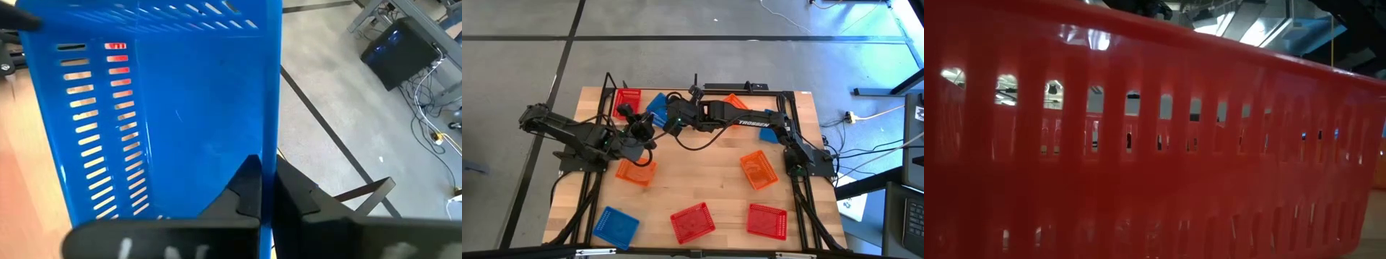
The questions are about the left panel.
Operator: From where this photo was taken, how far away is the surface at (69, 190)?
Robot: 0.139 m from the camera.
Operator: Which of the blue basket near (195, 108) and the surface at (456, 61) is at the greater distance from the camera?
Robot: I think the surface at (456, 61).
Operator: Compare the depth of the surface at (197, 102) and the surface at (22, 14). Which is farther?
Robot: The surface at (197, 102) is further.
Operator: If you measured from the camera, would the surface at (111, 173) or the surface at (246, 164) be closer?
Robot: The surface at (246, 164), it seems.
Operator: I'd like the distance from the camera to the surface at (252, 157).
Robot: 0.107 m from the camera.
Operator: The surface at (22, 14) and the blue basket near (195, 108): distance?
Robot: They're about 0.094 m apart.
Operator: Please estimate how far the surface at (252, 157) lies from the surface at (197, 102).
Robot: roughly 0.070 m
